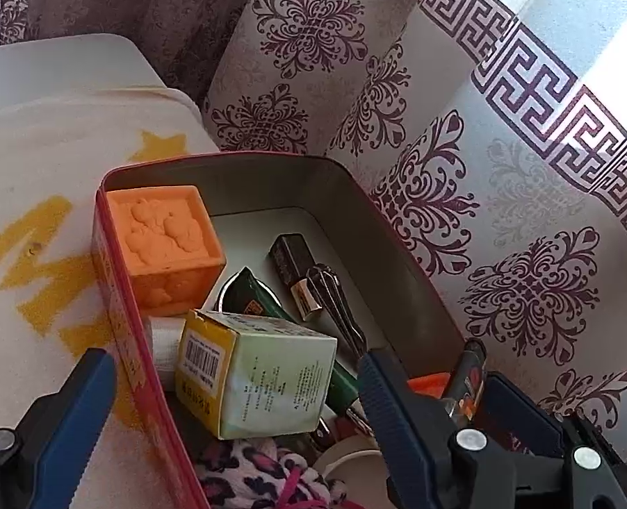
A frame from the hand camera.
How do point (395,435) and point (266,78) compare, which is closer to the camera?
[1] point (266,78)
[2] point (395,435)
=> [2] point (395,435)
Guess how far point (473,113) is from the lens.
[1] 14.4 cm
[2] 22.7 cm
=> [2] 22.7 cm
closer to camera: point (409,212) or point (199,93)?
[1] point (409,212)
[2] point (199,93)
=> [1] point (409,212)
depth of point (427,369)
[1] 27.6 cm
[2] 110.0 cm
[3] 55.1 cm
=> [1] 27.6 cm
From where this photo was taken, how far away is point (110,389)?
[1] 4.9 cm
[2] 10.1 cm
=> [2] 10.1 cm
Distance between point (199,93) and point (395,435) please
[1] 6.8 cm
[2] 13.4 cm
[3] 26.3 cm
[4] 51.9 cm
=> [4] 51.9 cm
